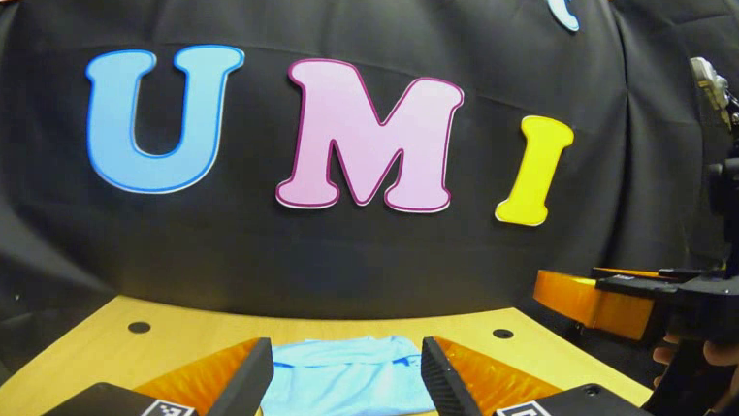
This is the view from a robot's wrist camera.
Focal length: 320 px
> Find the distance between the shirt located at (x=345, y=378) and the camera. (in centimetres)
The depth is 46.4 centimetres.
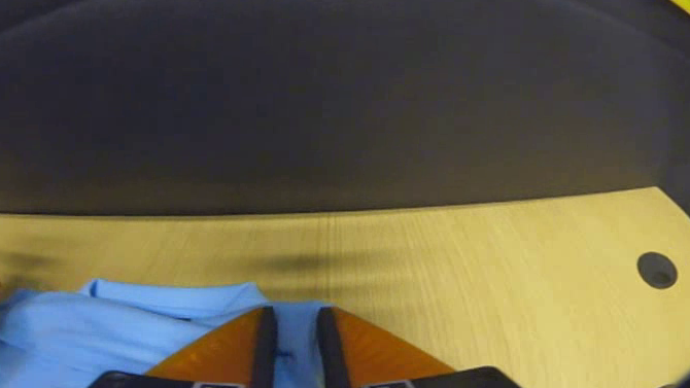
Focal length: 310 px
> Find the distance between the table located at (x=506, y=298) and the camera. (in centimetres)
The depth is 21.9 centimetres.
